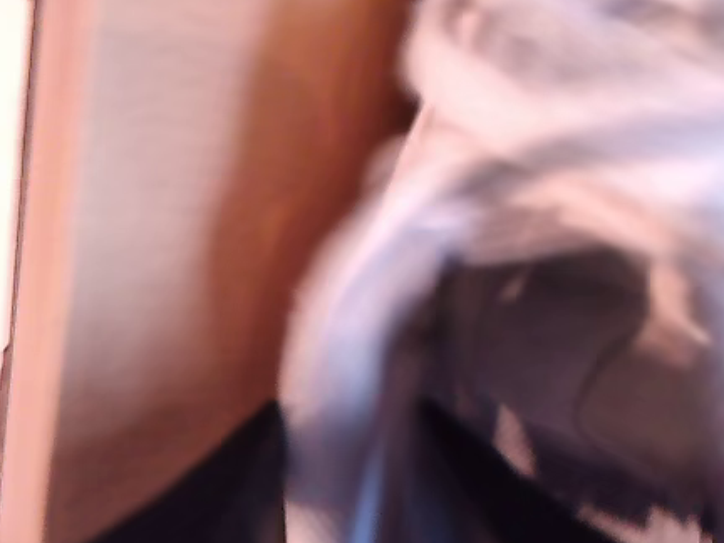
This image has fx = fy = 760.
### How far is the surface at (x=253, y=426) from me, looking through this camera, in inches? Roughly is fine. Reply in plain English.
The depth of the surface at (x=253, y=426) is 5 inches.

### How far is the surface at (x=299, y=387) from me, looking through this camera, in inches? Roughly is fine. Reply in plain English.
The depth of the surface at (x=299, y=387) is 5 inches.

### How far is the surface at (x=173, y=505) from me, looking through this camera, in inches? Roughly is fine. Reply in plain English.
The depth of the surface at (x=173, y=505) is 4 inches.

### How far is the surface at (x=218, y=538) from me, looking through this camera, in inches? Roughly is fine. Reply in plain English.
The depth of the surface at (x=218, y=538) is 3 inches.

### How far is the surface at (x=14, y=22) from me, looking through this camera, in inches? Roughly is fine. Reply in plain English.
The depth of the surface at (x=14, y=22) is 12 inches.

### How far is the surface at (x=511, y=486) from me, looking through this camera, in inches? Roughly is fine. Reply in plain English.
The depth of the surface at (x=511, y=486) is 4 inches.

